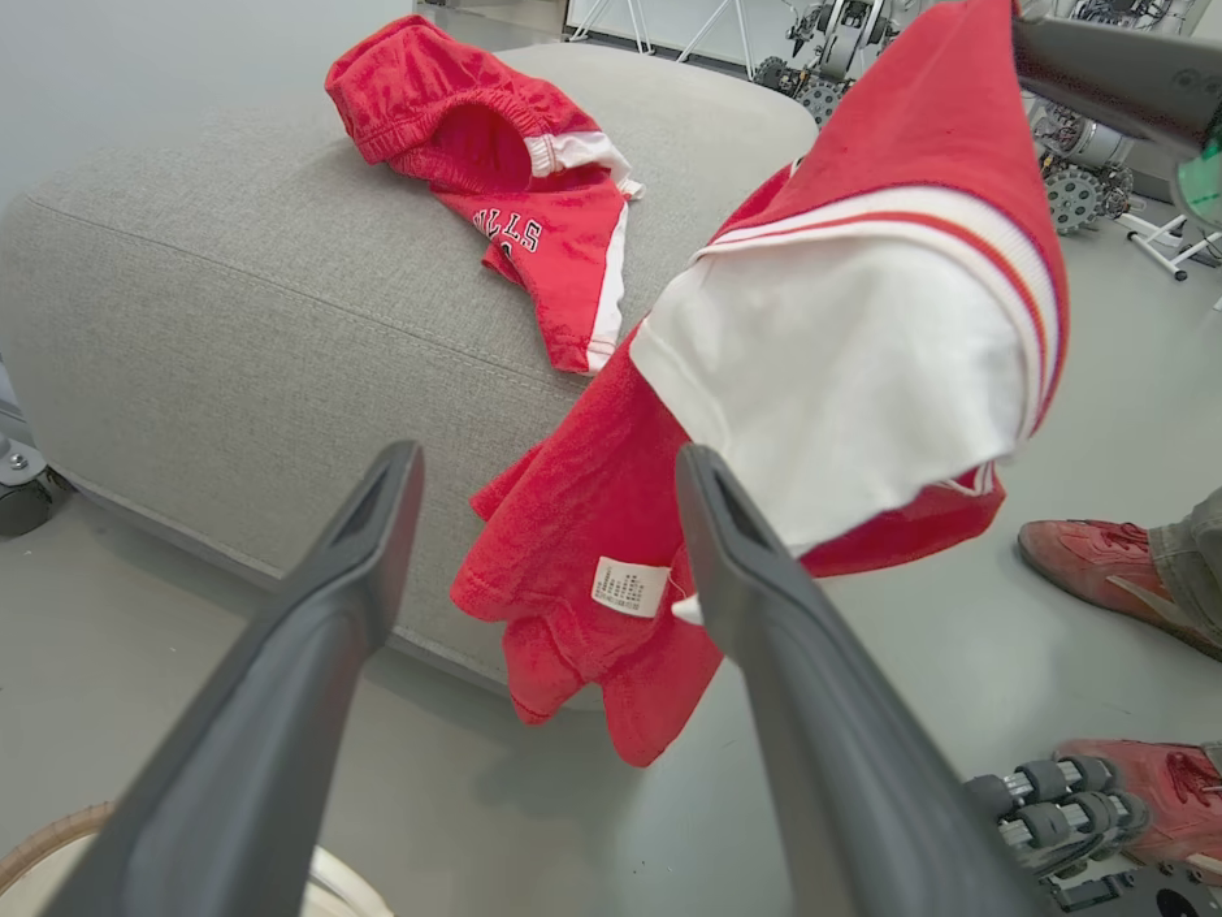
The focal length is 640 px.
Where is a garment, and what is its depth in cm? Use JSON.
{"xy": [469, 125], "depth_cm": 38.1}
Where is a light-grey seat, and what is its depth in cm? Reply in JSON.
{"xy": [255, 316], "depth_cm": 36.2}
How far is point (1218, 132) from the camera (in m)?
0.160
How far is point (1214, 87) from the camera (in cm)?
15.8
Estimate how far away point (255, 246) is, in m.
0.373
